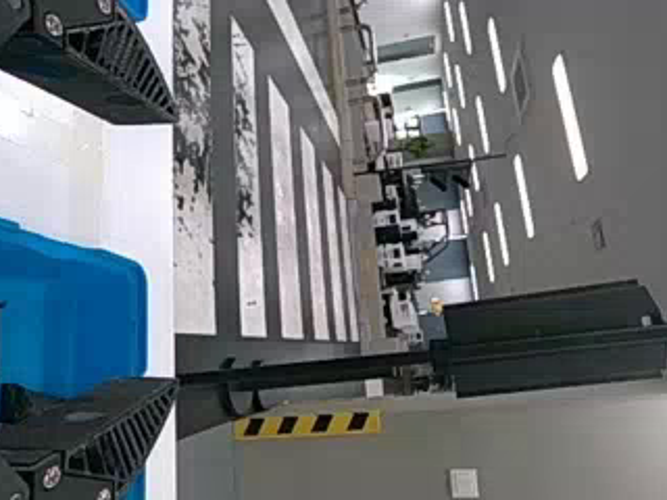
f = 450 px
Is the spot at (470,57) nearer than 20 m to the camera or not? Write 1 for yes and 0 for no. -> 1
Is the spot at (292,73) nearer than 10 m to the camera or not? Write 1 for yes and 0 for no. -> 1
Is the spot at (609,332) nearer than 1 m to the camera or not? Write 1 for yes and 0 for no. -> 0
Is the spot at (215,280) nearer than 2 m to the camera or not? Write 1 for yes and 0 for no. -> 0
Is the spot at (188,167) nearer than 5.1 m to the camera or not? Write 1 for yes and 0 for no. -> 1
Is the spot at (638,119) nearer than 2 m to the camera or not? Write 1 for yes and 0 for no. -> 0
